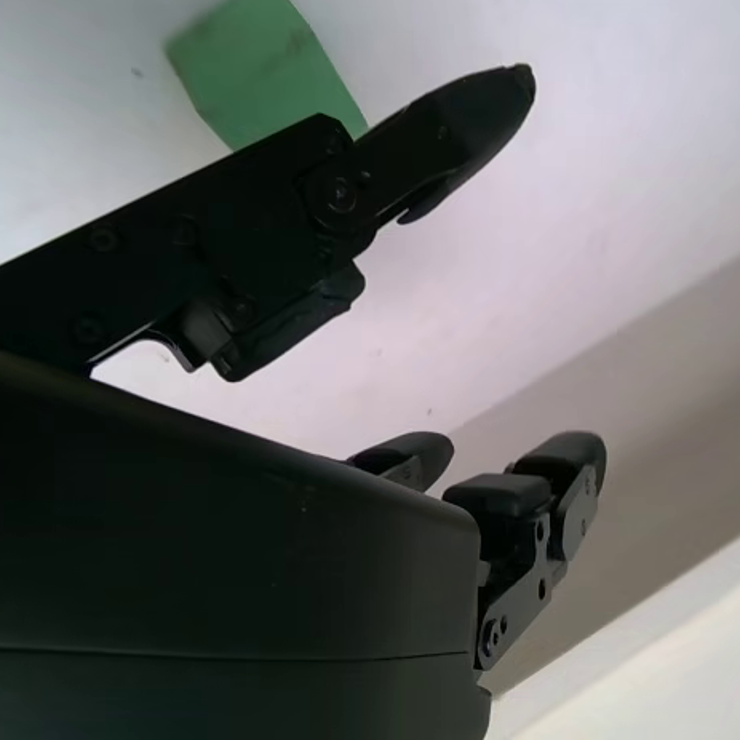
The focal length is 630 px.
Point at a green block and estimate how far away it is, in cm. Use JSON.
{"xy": [250, 61], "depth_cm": 21.5}
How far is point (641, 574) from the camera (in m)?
0.694
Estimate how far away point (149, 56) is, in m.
0.238
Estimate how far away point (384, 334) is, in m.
0.500
